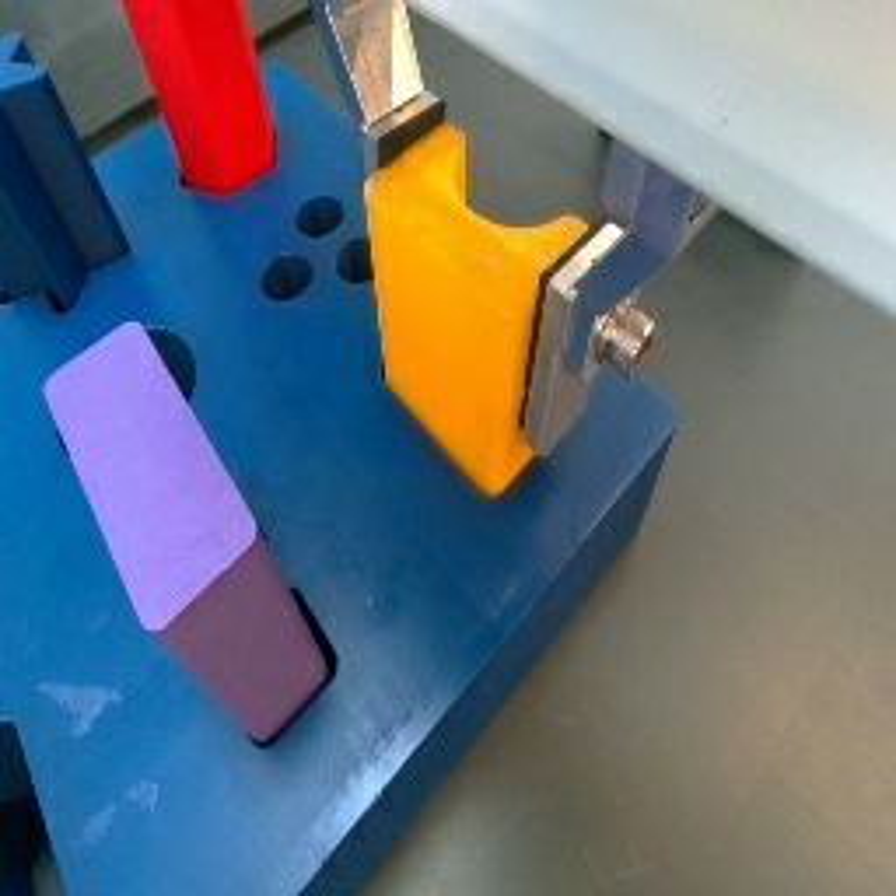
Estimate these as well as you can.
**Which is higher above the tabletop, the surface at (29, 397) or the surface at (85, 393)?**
the surface at (85, 393)

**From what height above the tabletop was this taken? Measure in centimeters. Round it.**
18 cm

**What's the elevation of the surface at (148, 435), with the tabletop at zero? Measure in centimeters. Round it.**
10 cm

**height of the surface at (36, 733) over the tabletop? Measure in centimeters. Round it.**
5 cm

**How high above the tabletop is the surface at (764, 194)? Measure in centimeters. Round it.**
14 cm

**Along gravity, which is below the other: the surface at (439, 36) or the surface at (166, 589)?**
the surface at (439, 36)

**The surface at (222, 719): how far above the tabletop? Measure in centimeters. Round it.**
5 cm

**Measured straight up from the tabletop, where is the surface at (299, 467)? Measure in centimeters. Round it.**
5 cm

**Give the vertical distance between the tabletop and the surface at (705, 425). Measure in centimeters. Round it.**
0 cm

